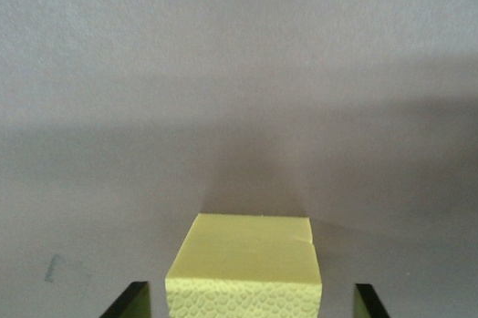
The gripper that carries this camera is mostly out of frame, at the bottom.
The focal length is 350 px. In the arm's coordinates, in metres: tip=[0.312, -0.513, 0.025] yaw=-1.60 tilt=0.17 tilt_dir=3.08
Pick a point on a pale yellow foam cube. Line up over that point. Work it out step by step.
Pale yellow foam cube: at (244, 282)
Spot straight below the gripper: (251, 304)
Gap right in the image ≈ 0.000 m
Gap up in the image ≈ 0.027 m
Image right, in the arm's axes = (cos(yaw), sin(yaw)) = (cos(-1.60), sin(-1.60)) = (-0.029, -1.000)
Image up, in the arm's axes = (-sin(yaw), cos(yaw)) = (1.000, -0.029)
Move = gap right · image right + gap up · image up = 0.000 · (-0.029, -1.000) + 0.027 · (1.000, -0.029) = (0.027, -0.001) m
New position = tip + move = (0.312, -0.513) + (0.027, -0.001) = (0.339, -0.514) m
Length of the move = √(0.027² + (-0.001)²) = 0.027 m
Lined up already (within 0.02 m)? 0.027 ≥ 0.02, so no
